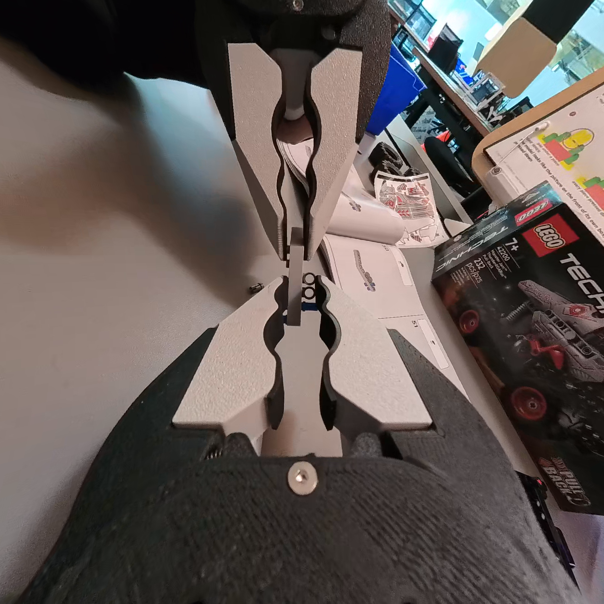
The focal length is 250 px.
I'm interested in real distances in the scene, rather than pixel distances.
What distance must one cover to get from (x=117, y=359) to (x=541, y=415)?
0.365 meters

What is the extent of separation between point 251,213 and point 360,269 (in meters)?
0.117

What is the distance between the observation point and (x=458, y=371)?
27.0 centimetres

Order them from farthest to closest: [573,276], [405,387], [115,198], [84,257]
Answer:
[573,276]
[115,198]
[84,257]
[405,387]

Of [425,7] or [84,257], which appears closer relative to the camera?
[84,257]

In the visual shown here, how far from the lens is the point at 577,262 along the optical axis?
228mm

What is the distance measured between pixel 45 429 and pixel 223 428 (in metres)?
0.093

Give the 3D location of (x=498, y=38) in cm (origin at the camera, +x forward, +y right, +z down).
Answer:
(149.7, 116.1, -155.8)

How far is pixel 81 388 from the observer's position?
0.112 m

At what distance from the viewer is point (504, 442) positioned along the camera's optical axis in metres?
0.252

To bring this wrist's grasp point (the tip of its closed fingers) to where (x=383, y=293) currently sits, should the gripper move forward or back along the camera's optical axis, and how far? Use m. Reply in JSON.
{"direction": "forward", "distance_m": 0.108}

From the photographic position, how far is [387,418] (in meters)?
0.064

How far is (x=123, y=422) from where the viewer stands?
0.207ft

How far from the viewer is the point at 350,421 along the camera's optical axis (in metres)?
0.069

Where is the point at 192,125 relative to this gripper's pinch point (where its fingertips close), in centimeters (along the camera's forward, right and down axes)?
(8.1, -10.1, -14.8)

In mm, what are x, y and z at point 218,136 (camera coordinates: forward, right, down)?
(245, -80, -160)

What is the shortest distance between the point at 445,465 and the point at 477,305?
0.967 feet

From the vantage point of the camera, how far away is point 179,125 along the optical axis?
22.4 centimetres

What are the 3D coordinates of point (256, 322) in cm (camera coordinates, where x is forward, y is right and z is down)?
(9.6, -1.7, 0.8)

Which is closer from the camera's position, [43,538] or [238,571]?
[238,571]

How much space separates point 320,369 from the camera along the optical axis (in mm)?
181

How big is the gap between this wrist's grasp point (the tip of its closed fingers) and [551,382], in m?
0.276

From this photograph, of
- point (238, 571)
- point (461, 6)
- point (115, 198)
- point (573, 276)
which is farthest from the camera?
point (461, 6)

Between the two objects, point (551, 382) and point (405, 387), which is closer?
point (405, 387)

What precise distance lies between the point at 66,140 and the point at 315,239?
0.568 feet

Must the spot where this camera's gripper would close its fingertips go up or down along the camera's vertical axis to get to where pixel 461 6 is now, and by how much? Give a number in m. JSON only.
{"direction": "up", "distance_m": 4.874}

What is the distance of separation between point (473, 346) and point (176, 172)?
0.353 metres
